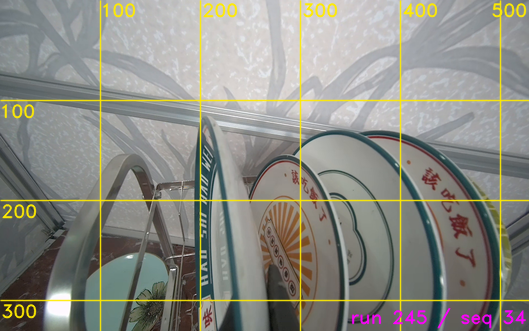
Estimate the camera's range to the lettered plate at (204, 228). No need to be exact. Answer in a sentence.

It's roughly 20 centimeters from the lens.

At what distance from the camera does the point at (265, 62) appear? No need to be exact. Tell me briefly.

30 centimeters from the camera.

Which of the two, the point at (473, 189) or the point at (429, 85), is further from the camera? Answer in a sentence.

The point at (429, 85) is the more distant one.

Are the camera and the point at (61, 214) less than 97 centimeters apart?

Yep

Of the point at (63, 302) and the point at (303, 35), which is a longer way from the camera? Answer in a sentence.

The point at (303, 35) is further.

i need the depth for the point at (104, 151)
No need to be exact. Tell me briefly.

Roughly 42 centimeters from the viewpoint.

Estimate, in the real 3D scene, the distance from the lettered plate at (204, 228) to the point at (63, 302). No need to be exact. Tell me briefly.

Approximately 11 centimeters.

